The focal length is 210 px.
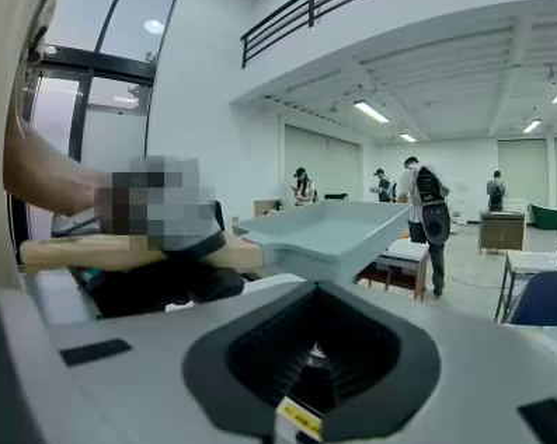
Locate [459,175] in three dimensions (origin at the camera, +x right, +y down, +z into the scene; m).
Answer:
(4.716, -1.034, 4.217)

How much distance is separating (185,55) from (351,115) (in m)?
3.39

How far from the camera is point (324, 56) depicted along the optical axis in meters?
1.70

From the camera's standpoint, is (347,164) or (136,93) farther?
(347,164)

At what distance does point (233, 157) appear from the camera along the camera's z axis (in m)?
3.33

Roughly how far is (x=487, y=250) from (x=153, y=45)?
6759 millimetres

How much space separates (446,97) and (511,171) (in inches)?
119.21

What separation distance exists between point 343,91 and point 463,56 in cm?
191.6

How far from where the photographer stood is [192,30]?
2.42 metres

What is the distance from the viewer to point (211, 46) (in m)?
2.66

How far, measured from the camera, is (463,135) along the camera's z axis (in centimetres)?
375.7

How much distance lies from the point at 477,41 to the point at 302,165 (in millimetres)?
3705

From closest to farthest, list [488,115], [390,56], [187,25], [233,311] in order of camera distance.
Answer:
[233,311], [390,56], [187,25], [488,115]

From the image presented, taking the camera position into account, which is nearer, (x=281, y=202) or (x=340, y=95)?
(x=340, y=95)

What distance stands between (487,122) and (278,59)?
15.917ft

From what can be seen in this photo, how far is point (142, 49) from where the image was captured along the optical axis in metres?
2.29

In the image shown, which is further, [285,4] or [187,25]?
[187,25]

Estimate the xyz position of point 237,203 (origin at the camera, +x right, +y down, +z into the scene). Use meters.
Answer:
(-0.672, -0.289, 3.515)

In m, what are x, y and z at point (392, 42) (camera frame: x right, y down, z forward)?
(1.000, -1.626, 1.307)

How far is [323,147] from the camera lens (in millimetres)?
4689

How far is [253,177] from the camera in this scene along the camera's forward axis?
11.879ft

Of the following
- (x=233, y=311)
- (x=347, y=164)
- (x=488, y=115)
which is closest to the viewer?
(x=233, y=311)

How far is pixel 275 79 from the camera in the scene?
90.25 inches
